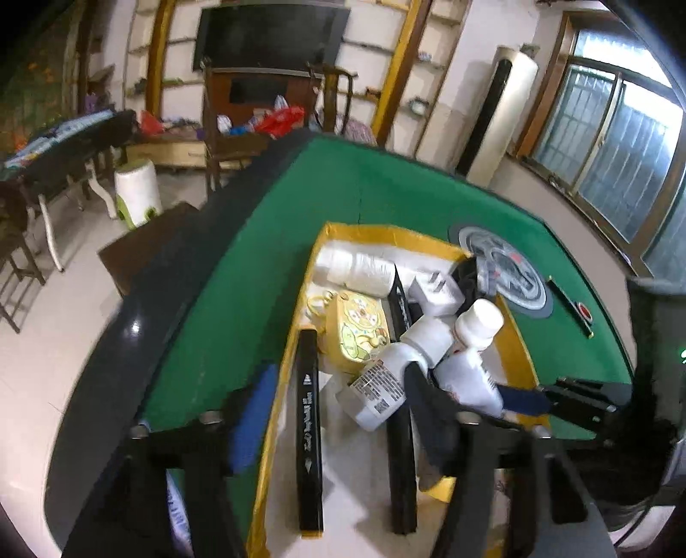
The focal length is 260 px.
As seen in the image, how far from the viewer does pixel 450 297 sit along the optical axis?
0.788 ft

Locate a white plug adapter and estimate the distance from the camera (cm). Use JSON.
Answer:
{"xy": [435, 292], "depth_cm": 24.0}

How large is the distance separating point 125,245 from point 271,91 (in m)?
1.93

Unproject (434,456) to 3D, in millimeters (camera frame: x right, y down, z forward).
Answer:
(32, 54, 72)

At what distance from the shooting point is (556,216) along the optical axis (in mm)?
1210

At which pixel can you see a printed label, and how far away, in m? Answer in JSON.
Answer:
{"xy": [388, 382], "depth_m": 0.146}

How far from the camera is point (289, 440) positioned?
141 millimetres

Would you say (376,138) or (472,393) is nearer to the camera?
(472,393)

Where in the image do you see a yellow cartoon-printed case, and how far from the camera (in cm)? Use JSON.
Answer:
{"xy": [358, 331], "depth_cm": 19.2}

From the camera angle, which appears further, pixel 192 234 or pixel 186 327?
pixel 192 234

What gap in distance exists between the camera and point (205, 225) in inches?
10.45

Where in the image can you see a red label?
[585,312]

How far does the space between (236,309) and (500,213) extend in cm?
68.1

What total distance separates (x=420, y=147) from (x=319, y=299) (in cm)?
237.1

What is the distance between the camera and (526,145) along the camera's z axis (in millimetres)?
1481

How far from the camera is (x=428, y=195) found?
1.619 feet

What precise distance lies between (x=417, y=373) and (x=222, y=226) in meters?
0.26

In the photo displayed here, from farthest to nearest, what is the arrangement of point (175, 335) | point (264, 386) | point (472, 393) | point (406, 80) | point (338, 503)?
point (406, 80) → point (175, 335) → point (472, 393) → point (338, 503) → point (264, 386)

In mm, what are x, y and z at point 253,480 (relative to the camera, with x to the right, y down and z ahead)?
(-51, 111, 124)

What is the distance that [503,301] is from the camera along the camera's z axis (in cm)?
23.0

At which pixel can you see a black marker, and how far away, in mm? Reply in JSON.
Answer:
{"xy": [309, 425], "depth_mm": 144}

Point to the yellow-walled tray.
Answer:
[275, 412]

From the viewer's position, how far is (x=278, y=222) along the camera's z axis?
11.90 inches
